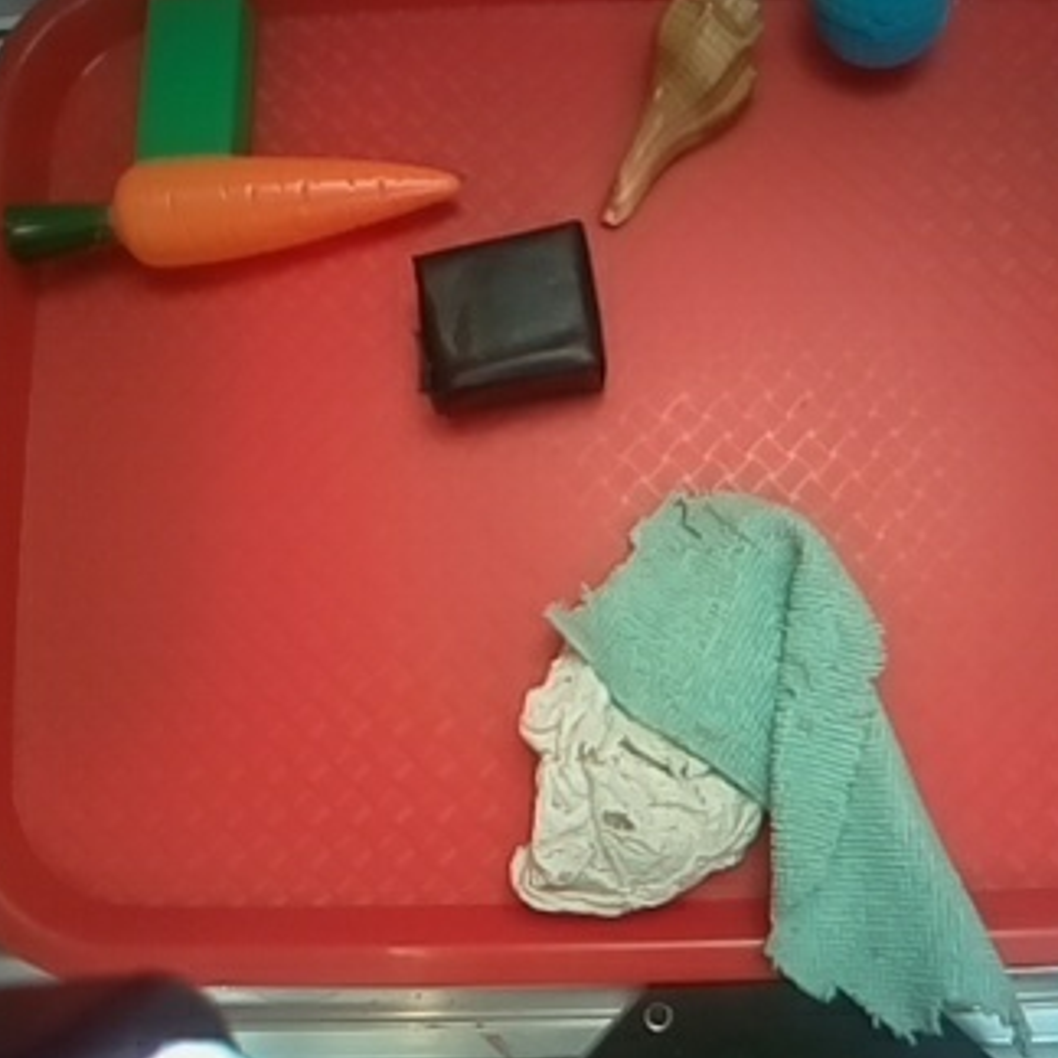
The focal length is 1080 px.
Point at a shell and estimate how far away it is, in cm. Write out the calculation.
Location: (687, 83)
Edges: (651, 84), (739, 109)
Size in pixels = sqrt((739 - 651)**2 + (109 - 84)**2) = 91 px
Real size ~ 2.5 cm
Distance from the camera = focal length * real size / size in pixels = 1080 * 2.5 / 91 = 29.7 cm
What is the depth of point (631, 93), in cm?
30.6
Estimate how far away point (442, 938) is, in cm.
25.9
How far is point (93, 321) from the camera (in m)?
0.290
